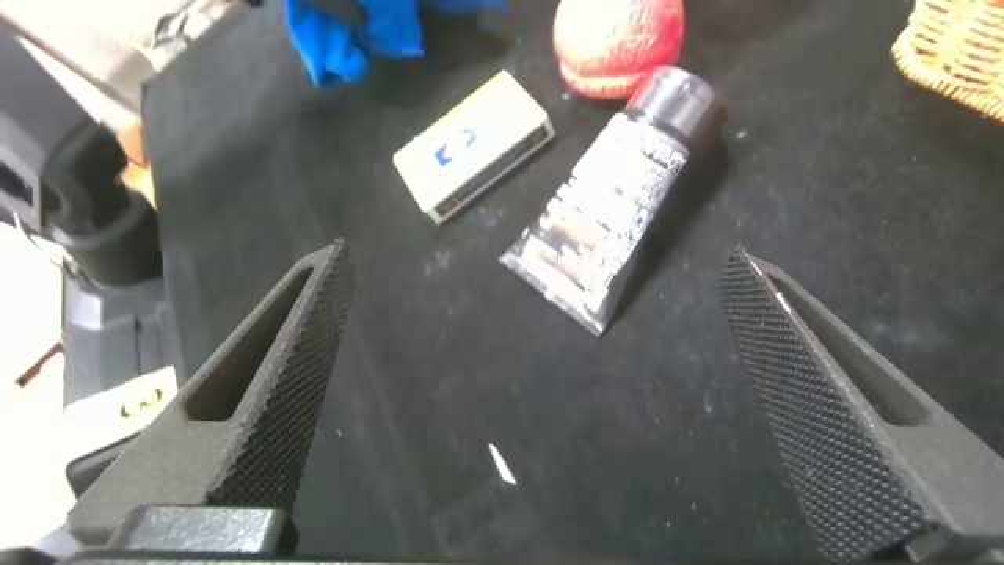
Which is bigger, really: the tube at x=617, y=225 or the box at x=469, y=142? the tube
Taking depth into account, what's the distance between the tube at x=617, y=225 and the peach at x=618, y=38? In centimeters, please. approximately 10.2cm
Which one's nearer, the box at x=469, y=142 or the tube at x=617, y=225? the tube
